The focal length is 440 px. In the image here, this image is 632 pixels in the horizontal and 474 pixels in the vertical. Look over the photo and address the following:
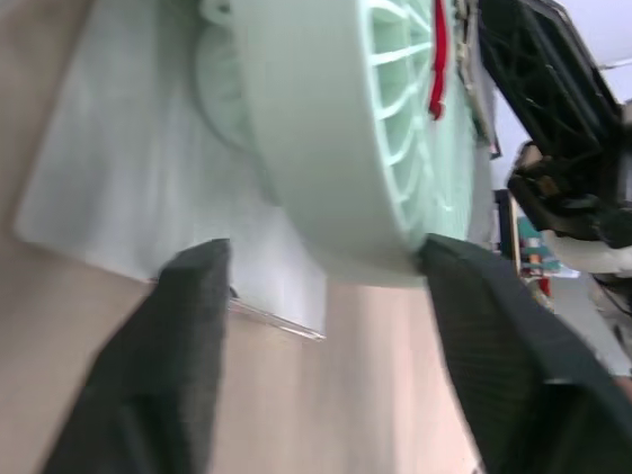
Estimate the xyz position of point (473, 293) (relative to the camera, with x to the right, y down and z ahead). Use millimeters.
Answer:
(26, 9, 73)

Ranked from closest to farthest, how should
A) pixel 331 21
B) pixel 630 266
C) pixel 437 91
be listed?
pixel 331 21 → pixel 437 91 → pixel 630 266

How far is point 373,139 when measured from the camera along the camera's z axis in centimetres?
7.2

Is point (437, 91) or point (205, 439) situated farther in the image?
point (437, 91)

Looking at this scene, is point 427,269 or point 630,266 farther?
point 630,266

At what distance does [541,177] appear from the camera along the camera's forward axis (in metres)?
0.170

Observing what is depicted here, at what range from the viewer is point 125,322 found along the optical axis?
2.67 inches

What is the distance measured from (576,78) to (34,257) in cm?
16.6

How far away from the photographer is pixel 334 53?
67 millimetres

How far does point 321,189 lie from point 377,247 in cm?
1.8

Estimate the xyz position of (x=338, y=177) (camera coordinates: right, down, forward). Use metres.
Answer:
(0.004, -0.010, 0.077)

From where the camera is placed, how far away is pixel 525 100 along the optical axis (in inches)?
6.19

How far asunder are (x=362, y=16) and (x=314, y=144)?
0.021 metres

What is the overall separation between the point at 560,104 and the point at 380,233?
10.6 cm

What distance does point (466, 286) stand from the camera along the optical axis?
7.5 centimetres

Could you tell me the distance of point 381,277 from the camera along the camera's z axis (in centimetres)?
10.1

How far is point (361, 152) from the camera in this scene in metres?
0.073

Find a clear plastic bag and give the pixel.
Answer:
(133, 168)
